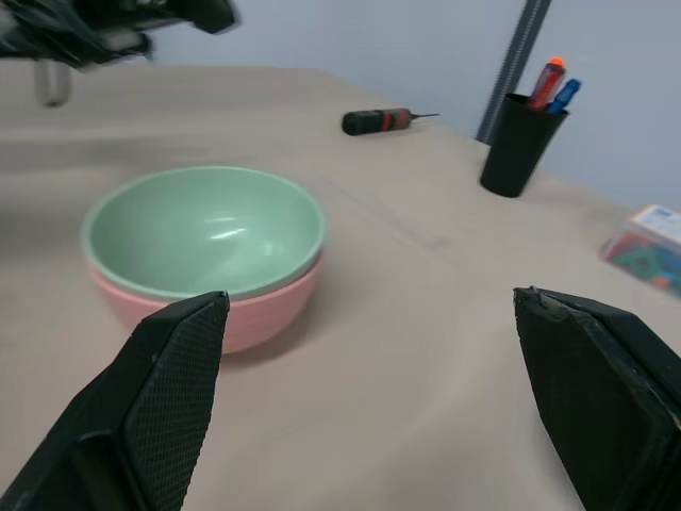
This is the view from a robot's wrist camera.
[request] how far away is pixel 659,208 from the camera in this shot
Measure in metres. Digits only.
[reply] 0.457
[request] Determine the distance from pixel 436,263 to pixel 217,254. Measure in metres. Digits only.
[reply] 0.199
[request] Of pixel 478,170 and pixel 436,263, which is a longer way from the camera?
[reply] pixel 478,170
